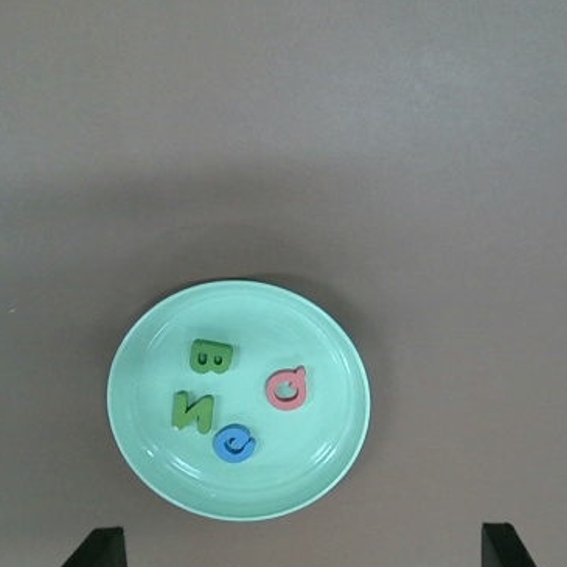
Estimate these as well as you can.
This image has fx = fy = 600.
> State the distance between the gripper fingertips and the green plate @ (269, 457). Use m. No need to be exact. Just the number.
0.34
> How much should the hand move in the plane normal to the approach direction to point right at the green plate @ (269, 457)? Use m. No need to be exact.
0.05 left, 0.09 down
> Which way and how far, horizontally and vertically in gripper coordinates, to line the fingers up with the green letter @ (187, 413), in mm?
109 left, 52 down
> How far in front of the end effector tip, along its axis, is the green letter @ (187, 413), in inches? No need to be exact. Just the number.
12
